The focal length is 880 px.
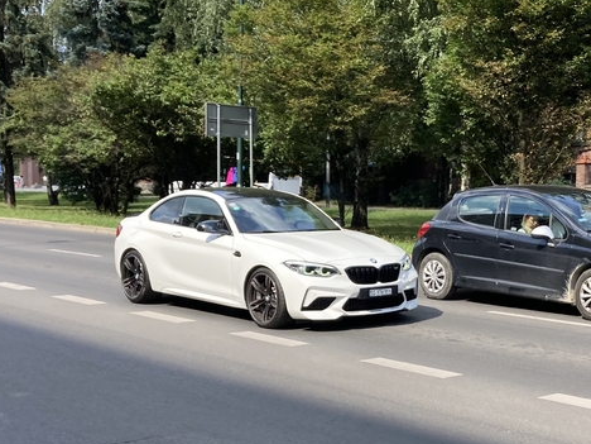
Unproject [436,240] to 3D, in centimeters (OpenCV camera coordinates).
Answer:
(195, 26, 1227)

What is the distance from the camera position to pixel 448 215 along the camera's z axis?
1236cm

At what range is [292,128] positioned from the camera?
23.6 m

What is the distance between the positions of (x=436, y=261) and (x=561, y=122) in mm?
8050

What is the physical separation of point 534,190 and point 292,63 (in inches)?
439

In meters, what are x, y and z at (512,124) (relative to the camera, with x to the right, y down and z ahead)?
(4.86, -2.18, 19.87)

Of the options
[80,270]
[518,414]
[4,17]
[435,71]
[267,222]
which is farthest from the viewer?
[4,17]

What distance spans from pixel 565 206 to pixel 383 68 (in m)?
11.6

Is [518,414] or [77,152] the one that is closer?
[518,414]

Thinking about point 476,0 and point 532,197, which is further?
point 476,0

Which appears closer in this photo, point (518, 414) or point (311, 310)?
point (518, 414)

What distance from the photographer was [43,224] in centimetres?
2723

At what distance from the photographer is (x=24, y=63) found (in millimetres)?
41986

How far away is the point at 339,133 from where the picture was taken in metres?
23.7

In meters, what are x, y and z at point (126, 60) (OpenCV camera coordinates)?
(-5.69, -5.45, 29.66)

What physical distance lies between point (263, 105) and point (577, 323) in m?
14.5

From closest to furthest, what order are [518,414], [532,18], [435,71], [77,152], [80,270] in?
1. [518,414]
2. [80,270]
3. [532,18]
4. [435,71]
5. [77,152]

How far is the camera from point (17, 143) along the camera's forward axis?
36633 millimetres

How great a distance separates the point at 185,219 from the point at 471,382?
476 centimetres

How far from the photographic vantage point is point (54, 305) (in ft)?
36.2

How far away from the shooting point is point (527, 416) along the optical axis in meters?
6.14

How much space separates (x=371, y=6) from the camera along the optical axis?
77.5 feet

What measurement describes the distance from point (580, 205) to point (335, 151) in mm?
14527
